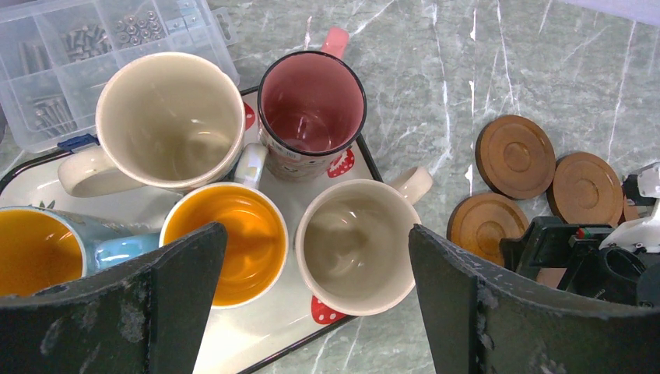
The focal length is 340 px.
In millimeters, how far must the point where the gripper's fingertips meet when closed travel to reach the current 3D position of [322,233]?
209

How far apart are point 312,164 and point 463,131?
0.783 feet

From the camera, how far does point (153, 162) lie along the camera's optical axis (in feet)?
0.907

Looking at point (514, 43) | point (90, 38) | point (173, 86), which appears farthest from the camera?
point (514, 43)

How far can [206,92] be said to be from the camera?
0.265 metres

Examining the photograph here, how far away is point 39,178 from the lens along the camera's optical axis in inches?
12.51

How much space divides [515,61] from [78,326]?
0.538 metres

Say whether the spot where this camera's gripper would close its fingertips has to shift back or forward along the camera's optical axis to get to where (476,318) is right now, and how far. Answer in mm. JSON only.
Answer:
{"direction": "back", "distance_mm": 68}

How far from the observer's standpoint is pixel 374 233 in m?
0.315

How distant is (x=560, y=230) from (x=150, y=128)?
13.85 inches

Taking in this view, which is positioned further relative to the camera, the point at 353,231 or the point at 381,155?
the point at 381,155

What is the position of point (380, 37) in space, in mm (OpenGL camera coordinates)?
(65, 191, -424)

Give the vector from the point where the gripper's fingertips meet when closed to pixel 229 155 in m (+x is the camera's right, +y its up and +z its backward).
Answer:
(-0.060, 0.040, -0.076)

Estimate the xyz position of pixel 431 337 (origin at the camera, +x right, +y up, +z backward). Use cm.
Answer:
(3.6, -5.2, -11.7)

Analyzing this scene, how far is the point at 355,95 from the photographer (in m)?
0.283

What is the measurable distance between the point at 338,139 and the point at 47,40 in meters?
0.287

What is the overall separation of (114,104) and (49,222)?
0.380ft

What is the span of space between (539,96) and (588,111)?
81mm

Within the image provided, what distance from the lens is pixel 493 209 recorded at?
405 millimetres

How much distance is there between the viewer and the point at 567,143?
45.3 cm

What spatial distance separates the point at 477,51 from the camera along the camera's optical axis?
0.449 meters

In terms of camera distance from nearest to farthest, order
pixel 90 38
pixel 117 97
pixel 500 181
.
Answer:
pixel 117 97, pixel 90 38, pixel 500 181

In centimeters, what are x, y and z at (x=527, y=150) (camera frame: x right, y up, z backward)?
(25.5, 4.9, -43.0)

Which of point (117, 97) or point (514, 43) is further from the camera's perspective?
point (514, 43)

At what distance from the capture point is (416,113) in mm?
416

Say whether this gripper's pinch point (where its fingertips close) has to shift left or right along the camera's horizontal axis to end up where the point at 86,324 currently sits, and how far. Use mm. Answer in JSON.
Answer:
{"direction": "left", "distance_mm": 41}

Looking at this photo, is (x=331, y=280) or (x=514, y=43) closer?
(x=331, y=280)
